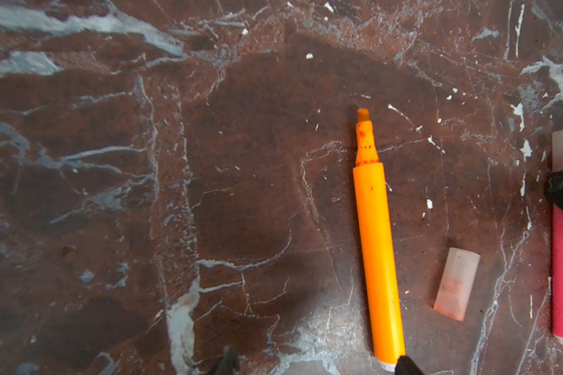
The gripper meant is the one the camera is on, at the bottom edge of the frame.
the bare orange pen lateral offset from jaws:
right by 3.1 centimetres
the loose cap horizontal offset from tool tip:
right by 7.9 centimetres
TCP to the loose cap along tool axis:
5.2 centimetres
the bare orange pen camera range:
12.7 centimetres
